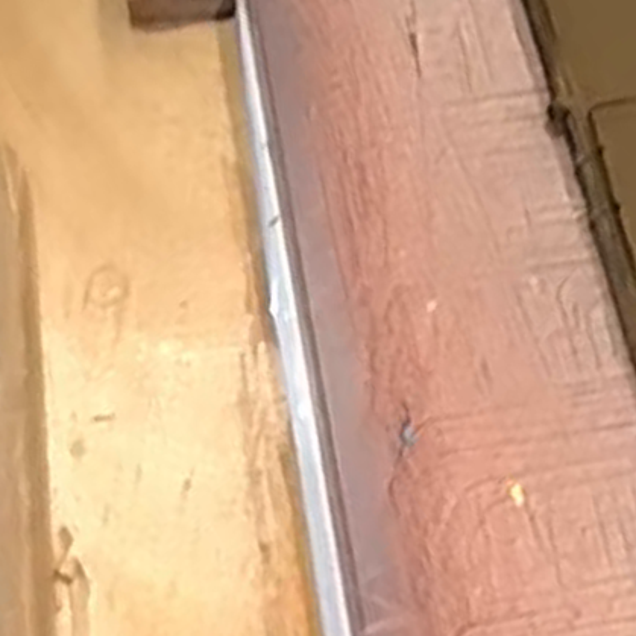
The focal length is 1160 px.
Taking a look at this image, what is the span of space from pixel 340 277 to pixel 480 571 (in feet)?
0.333

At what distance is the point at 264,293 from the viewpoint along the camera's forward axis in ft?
1.351

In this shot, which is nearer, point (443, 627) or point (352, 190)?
point (443, 627)

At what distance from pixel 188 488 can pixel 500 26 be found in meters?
0.199

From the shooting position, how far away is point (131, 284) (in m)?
0.412

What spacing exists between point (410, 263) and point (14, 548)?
0.505ft

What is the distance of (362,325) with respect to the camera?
380mm

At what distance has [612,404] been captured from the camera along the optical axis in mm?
375

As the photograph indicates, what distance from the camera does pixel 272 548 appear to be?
38.2cm

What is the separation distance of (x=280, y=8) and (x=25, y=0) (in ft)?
0.371

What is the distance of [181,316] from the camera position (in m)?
0.407

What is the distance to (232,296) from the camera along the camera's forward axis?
16.13 inches

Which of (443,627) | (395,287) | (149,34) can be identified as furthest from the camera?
(149,34)

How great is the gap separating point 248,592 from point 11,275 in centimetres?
12.6

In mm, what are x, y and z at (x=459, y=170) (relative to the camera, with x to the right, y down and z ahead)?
(49, -51, 403)

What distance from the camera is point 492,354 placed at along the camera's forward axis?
0.380 metres

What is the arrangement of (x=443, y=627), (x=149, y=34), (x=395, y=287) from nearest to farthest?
1. (x=443, y=627)
2. (x=395, y=287)
3. (x=149, y=34)

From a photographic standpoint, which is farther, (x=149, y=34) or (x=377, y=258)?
(x=149, y=34)

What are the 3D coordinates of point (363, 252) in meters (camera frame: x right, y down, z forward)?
(0.015, -0.022, 0.390)

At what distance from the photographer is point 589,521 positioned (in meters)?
0.362

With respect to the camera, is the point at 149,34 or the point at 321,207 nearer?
the point at 321,207

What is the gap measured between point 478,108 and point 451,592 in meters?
0.166

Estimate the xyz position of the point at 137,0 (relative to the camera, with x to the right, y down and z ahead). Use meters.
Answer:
(-0.070, -0.123, 0.439)
